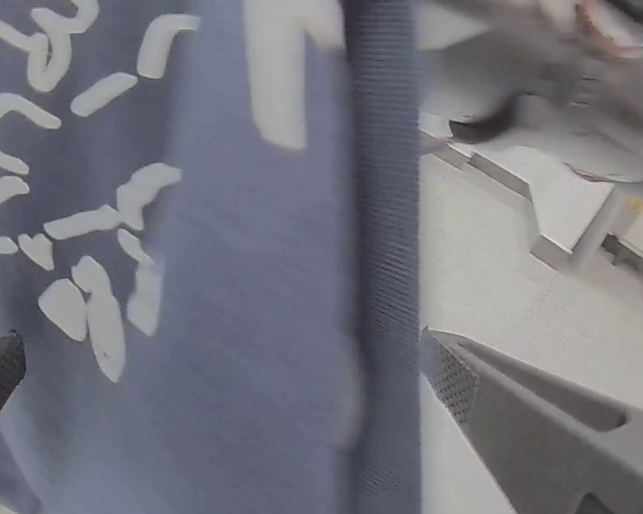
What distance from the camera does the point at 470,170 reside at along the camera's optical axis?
8.393ft

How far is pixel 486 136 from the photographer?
12.3 cm

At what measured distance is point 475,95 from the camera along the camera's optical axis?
4.25 inches

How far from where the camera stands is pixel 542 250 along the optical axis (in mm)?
1841

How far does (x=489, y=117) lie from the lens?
116 millimetres

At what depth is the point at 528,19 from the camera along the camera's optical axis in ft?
0.30

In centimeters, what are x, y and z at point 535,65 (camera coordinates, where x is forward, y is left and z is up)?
(10.0, -5.8, 4.5)

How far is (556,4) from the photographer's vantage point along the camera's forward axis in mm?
91

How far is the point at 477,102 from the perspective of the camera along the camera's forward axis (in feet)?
0.36

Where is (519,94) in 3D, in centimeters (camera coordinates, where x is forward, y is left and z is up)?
(10.7, -5.5, 4.0)

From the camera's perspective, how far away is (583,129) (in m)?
0.12
